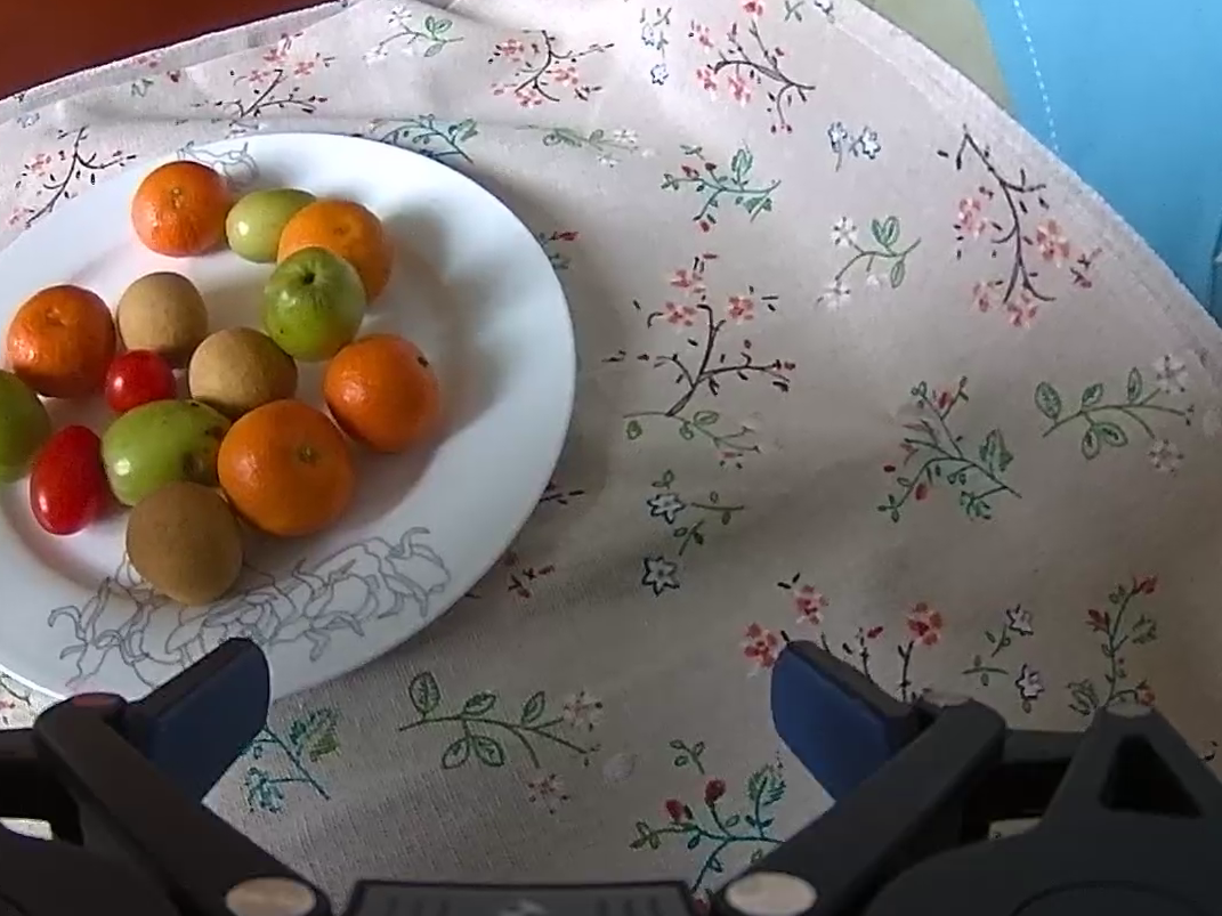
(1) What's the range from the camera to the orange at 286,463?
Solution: Approx. 18.9cm.
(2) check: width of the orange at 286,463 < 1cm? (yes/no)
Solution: No.
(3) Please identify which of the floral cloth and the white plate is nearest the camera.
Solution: The white plate.
